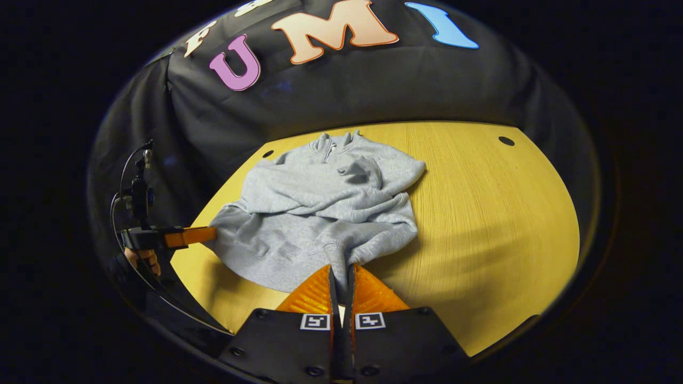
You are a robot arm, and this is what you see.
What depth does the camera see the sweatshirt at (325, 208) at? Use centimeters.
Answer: In camera coordinates, the sweatshirt at (325, 208) has a depth of 27.6 cm.
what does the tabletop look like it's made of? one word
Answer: Wood
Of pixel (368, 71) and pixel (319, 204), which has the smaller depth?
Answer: Of pixel (368, 71) and pixel (319, 204), the lower depth value goes to pixel (319, 204).
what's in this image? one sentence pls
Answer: A wrist-camera view of a gripper with orange fingers at a grey garment lying crumpled on a yellowish wooden table.
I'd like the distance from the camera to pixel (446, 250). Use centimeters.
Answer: From where the picture was taken, pixel (446, 250) is about 19.5 cm away.
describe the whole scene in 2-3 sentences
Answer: A crumpled grey garment lies on a yellowish wood-grain table, with a gripper's orange fingers reaching it from the bottom of the frame. Another gripper with an orange finger is at the left edge of the table. Behind the table is a black cloth backdrop with large colorful letters on it, including U, M and I.
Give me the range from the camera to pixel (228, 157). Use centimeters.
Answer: From the viewpoint of this photo, pixel (228, 157) is 74.4 cm away.
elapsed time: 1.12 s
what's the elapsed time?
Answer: The elapsed time is 1.12 s.
